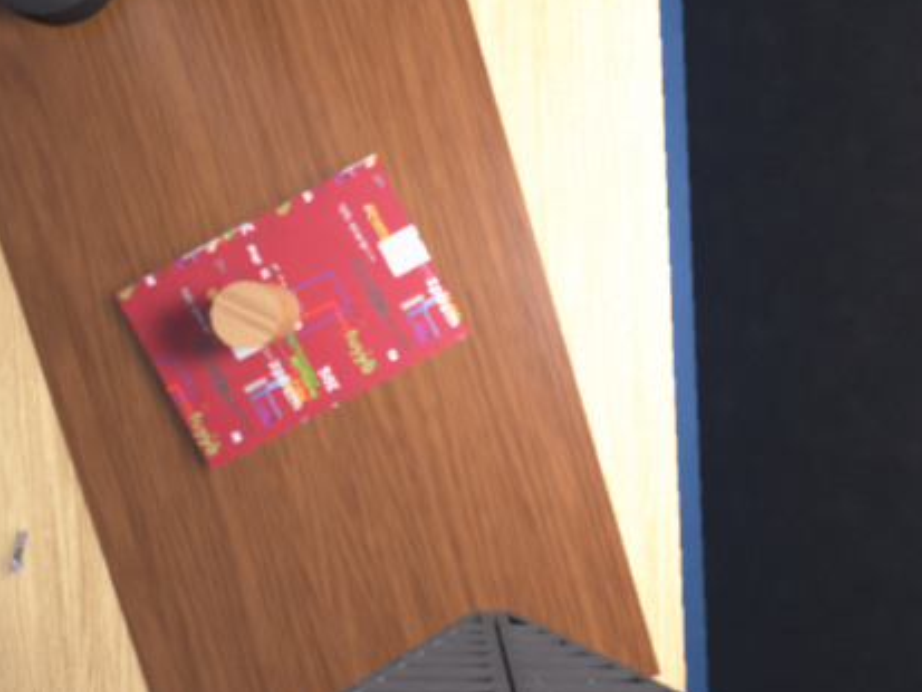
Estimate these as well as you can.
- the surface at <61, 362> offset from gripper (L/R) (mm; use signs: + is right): -262
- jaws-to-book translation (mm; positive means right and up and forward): -79, 82, 250
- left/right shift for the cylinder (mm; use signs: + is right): -116
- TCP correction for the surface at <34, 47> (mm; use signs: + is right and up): -272, 236
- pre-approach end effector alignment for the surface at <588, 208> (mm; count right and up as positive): 80, 135
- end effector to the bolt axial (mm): 256
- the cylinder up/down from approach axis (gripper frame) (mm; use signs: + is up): 69
